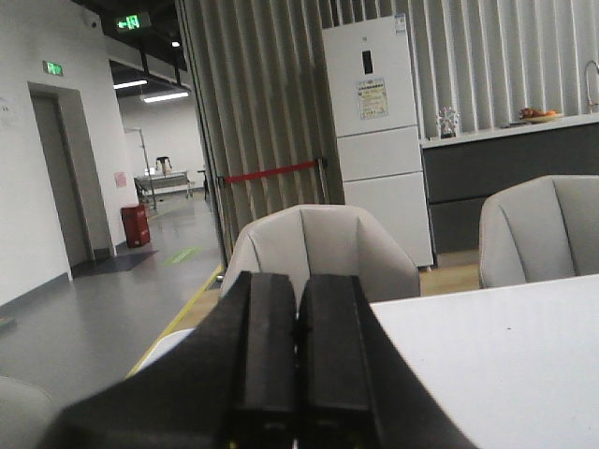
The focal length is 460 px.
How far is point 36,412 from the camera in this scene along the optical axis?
2.291 feet

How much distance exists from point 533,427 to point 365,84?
264.1cm

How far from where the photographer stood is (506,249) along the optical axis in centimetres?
102.3

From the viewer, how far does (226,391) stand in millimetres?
71

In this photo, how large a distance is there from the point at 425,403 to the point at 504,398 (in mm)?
560

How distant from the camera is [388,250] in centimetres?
110.3

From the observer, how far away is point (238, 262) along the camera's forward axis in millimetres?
1099

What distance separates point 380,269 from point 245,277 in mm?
1019

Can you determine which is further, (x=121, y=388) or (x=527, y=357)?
(x=527, y=357)

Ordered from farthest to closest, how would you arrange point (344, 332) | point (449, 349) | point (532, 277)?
point (532, 277) > point (449, 349) > point (344, 332)

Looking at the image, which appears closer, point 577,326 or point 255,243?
point 577,326

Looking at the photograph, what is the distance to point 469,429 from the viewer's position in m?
0.502

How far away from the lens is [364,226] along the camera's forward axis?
115.0cm

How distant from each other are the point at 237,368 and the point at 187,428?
0.66 inches

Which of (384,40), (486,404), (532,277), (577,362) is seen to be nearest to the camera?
(486,404)

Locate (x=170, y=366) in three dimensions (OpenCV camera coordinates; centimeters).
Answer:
(-2.1, 2.7, 7.6)

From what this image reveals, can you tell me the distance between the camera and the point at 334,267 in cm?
115.4

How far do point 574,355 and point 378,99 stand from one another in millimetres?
2487

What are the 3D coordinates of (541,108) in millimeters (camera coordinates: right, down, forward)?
(1724, -678, 3309)

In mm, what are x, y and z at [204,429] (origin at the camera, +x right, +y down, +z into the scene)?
(-13, 30, 62)

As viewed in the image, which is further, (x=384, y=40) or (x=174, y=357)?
(x=384, y=40)

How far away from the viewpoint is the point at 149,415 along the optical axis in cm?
6.4

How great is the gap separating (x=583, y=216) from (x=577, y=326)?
46.1 centimetres
